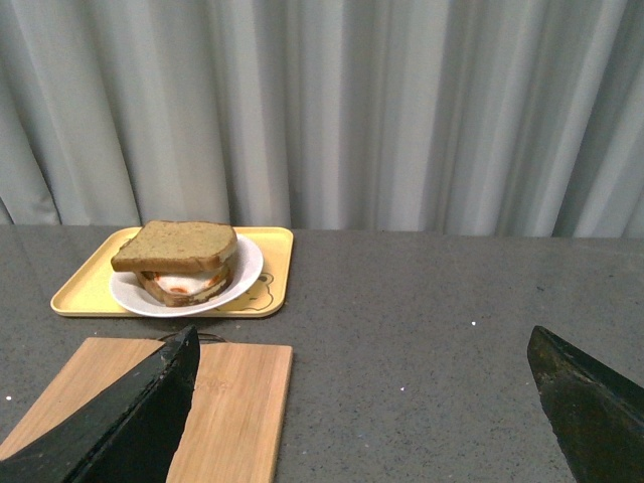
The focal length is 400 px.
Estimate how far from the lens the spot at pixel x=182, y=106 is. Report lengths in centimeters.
60.6 cm
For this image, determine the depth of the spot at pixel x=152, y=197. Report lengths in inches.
27.7 in
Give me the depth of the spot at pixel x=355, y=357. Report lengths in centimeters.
45.4 cm
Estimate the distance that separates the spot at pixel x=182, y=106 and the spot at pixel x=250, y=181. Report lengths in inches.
6.3 in
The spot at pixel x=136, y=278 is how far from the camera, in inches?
21.2 in
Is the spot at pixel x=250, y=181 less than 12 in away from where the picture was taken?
no
